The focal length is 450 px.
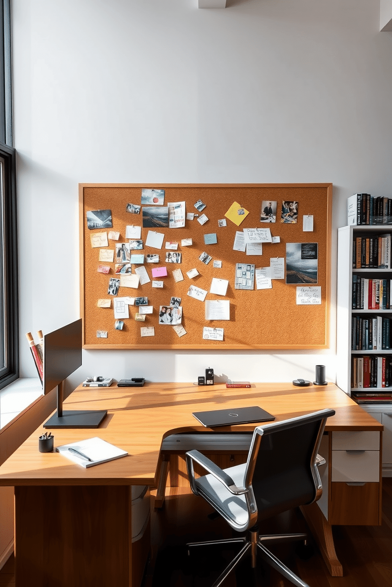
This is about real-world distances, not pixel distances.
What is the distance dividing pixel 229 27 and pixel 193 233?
4.45 ft

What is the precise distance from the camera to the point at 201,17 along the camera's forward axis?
2939 millimetres

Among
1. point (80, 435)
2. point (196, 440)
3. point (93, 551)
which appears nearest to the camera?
point (93, 551)

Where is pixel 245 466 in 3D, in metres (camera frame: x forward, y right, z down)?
(2.21, 0.24, 0.85)

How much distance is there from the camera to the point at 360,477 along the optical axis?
2.21 meters

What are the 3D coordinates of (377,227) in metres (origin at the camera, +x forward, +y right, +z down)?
(2.78, 1.12, -0.41)

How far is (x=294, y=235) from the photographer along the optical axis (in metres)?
2.99

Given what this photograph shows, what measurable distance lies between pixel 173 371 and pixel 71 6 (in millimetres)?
2490

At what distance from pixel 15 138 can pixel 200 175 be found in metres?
1.25

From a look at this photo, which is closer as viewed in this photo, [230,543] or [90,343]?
[230,543]

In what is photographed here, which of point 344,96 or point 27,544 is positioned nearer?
point 27,544

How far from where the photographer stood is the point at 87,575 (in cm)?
171

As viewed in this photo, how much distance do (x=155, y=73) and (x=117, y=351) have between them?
185 centimetres

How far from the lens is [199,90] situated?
117 inches

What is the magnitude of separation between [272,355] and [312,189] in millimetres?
1137

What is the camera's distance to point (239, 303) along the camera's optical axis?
301cm

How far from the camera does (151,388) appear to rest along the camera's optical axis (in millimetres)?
2867

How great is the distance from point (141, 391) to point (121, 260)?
34.4 inches

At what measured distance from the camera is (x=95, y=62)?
116 inches

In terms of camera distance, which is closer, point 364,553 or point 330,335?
point 364,553

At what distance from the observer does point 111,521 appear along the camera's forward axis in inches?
67.5

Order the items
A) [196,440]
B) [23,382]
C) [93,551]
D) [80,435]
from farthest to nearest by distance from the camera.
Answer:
[23,382] → [196,440] → [80,435] → [93,551]

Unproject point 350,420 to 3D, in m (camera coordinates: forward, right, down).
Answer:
(2.25, 0.77, 0.63)
